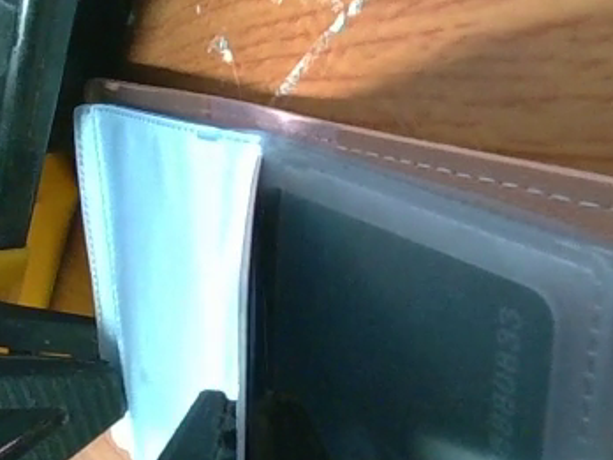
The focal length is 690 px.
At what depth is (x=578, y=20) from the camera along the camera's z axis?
7.0 cm

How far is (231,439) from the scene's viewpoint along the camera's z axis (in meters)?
0.08

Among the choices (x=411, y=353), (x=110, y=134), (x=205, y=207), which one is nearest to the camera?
(x=411, y=353)

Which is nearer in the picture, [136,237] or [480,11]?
[480,11]

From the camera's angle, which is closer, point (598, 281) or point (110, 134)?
point (598, 281)

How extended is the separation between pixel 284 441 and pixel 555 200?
0.04 metres

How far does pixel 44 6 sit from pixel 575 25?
9.3 centimetres

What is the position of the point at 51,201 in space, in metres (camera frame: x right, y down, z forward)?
(-0.075, -0.008, 0.196)

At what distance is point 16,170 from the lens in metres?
0.15

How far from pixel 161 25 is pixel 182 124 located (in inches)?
1.45

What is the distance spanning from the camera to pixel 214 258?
0.13m

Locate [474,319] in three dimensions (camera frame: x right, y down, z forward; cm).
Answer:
(1.9, 1.0, 8.1)

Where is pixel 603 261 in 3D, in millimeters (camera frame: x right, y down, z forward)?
(28, 3, 68)

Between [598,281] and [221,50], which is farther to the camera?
[221,50]

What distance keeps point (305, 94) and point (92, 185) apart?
70 mm

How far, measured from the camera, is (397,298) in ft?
0.30

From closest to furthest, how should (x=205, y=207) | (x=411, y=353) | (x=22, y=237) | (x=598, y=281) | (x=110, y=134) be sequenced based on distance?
(x=598, y=281) < (x=411, y=353) < (x=205, y=207) < (x=110, y=134) < (x=22, y=237)

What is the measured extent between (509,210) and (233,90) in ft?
0.22

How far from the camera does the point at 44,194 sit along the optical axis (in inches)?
7.49

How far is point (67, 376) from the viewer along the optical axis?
0.556 feet

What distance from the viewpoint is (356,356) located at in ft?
0.32

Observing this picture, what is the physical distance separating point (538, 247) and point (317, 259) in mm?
36

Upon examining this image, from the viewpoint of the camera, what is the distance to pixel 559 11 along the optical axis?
71 mm
